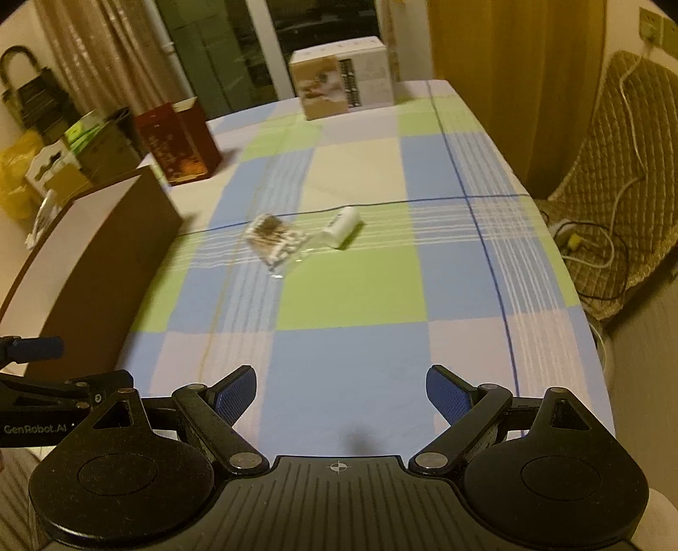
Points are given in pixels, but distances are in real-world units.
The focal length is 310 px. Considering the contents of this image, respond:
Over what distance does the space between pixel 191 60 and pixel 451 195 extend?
2.40m

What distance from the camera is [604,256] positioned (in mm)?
590

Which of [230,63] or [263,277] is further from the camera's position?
[230,63]

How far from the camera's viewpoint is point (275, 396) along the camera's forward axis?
27.6cm

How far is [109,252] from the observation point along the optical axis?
0.32 metres

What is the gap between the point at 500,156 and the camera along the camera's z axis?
412mm

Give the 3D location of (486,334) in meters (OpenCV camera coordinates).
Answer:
(0.138, 0.038, 0.269)

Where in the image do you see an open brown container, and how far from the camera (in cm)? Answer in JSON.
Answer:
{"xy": [93, 254], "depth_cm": 29.6}

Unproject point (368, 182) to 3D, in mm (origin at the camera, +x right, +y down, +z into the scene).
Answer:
(44, -155, 427)

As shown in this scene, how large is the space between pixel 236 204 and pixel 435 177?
0.30 metres

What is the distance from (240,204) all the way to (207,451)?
45.0 centimetres

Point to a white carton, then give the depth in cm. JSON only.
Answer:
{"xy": [341, 83], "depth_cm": 51.6}

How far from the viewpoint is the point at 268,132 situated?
588mm

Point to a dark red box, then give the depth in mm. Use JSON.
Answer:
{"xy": [178, 142], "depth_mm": 465}

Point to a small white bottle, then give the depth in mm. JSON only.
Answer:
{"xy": [340, 227], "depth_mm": 353}

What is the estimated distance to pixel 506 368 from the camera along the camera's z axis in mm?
245

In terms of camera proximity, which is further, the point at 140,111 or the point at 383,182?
the point at 140,111

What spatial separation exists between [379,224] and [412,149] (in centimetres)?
17.7

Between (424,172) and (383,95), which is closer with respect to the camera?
(424,172)

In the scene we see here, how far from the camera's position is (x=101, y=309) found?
0.31m

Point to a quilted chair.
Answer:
(615,178)

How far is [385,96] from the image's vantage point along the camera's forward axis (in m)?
0.54
